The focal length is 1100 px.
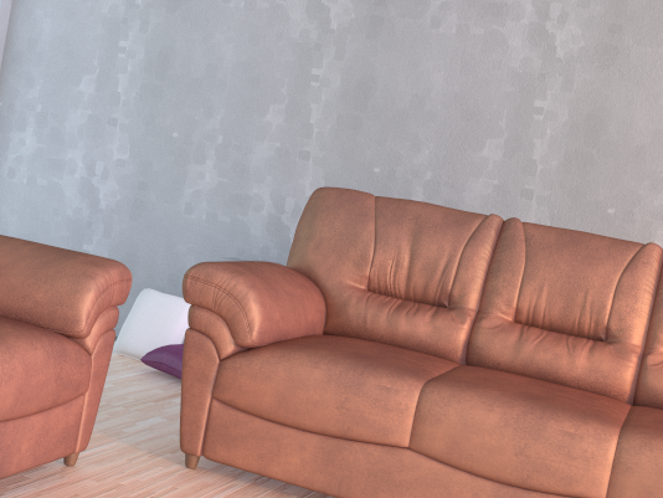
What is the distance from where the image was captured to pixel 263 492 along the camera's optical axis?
3.39 metres

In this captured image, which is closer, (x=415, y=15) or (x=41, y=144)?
(x=415, y=15)

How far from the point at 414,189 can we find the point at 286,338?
158 centimetres

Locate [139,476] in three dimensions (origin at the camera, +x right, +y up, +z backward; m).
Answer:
(-0.58, -0.68, -3.30)

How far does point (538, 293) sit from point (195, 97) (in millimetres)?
2262

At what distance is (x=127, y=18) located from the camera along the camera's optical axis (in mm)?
5486

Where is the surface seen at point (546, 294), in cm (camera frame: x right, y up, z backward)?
(73, -16, -380)

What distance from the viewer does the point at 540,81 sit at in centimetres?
485

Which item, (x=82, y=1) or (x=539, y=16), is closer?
(x=539, y=16)

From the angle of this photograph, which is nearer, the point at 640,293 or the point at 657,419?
the point at 657,419

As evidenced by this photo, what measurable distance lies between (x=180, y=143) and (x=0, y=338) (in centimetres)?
270

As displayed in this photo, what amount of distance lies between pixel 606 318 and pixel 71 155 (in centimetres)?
300

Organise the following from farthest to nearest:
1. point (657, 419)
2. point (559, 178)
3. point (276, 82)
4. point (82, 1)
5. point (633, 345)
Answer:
point (82, 1)
point (276, 82)
point (559, 178)
point (633, 345)
point (657, 419)

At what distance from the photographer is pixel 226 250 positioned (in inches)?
209

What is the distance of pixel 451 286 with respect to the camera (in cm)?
391

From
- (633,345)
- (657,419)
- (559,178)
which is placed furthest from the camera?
(559,178)

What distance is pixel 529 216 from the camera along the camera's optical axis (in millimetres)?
4863

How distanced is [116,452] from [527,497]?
1.29 meters

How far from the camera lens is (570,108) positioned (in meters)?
4.81

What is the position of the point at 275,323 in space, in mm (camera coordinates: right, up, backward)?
(-181, -237, -3505)

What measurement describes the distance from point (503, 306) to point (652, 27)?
63.5 inches

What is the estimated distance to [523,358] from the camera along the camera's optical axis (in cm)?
370

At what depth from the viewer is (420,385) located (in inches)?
129
